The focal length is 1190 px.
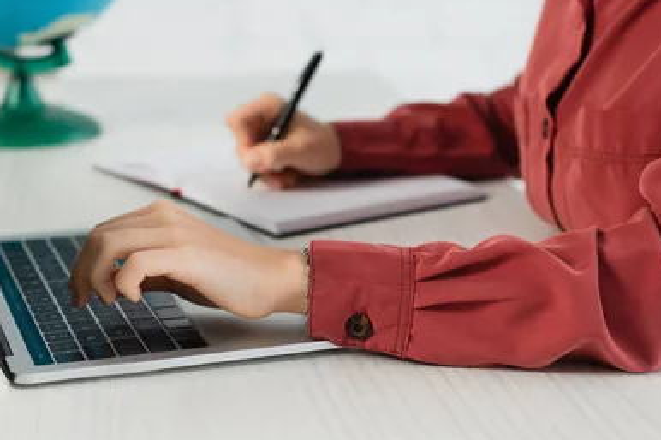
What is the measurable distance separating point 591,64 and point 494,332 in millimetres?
302

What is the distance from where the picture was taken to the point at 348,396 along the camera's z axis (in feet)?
2.33

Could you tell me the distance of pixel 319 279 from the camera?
772mm

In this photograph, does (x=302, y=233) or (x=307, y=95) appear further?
(x=307, y=95)

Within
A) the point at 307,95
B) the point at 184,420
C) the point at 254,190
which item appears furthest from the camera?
the point at 307,95

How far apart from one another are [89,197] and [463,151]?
368 millimetres

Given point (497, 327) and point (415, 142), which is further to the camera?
point (415, 142)

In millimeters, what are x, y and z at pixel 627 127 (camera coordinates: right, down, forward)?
(227, -71, 916)

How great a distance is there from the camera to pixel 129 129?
1.38 meters

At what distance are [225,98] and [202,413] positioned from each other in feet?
2.93

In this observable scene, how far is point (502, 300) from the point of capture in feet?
2.51

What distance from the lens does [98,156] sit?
1.26 meters

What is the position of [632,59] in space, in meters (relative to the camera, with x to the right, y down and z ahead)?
(0.23, -0.12, 0.93)

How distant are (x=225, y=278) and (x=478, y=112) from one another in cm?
53

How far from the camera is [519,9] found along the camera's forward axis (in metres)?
2.40

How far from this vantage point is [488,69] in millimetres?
2442

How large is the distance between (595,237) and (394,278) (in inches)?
5.2

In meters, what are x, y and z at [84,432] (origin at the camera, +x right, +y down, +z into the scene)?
(-0.14, 0.12, 0.66)

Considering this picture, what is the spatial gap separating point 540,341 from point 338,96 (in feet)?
2.79

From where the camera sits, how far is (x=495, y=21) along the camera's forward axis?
2402 mm

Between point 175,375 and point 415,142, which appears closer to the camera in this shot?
point 175,375

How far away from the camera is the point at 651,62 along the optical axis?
0.89 meters

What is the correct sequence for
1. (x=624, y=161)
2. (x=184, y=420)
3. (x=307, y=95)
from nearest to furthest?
(x=184, y=420)
(x=624, y=161)
(x=307, y=95)
